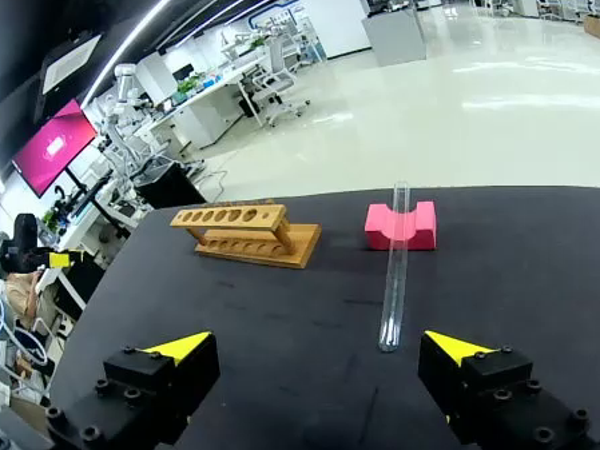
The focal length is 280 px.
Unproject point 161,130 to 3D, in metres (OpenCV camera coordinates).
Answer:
(-2.062, -1.400, 3.642)

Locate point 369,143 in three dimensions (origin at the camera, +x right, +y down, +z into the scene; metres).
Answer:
(0.520, -0.628, 2.054)

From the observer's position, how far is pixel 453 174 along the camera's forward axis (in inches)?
58.05

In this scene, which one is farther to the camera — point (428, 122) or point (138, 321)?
point (428, 122)

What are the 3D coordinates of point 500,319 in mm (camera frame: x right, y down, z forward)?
(188, 89, 207)

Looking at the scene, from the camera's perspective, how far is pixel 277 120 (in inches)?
128.02

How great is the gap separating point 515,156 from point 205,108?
362.9 centimetres

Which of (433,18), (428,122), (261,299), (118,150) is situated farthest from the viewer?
(433,18)

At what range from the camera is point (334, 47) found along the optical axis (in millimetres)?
4298

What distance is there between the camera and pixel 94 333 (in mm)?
506

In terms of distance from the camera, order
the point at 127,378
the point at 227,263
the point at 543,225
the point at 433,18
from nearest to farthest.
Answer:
1. the point at 127,378
2. the point at 543,225
3. the point at 227,263
4. the point at 433,18

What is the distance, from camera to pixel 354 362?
0.250 metres

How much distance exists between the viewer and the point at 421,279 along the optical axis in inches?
11.03

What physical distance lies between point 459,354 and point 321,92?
12.193 feet

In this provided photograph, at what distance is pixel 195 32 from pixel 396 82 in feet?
17.690

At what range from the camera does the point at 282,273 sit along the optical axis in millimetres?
379

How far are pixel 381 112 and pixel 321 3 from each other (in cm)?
316.2

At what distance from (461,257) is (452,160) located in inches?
61.22

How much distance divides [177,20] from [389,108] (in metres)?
5.422

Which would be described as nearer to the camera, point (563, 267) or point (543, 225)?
point (563, 267)

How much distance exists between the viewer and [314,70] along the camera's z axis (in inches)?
173.17

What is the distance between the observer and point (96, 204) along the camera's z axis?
1737 millimetres
